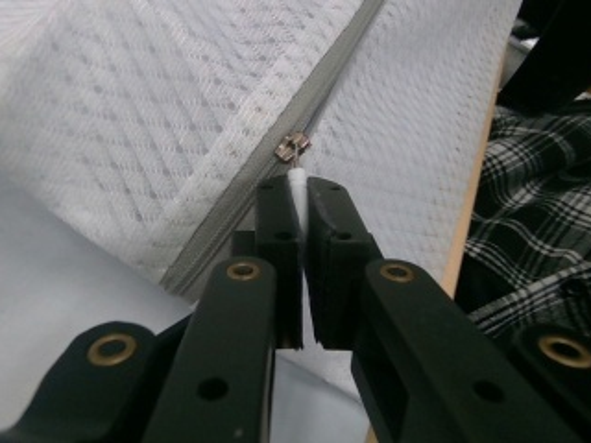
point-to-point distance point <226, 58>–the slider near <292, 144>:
4.3 centimeters.
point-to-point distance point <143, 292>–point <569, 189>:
29.1 centimeters.
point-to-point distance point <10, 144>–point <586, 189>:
32.8 centimeters.
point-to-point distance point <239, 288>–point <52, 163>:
8.8 centimeters.
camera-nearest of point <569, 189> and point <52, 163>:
Point <52, 163>.
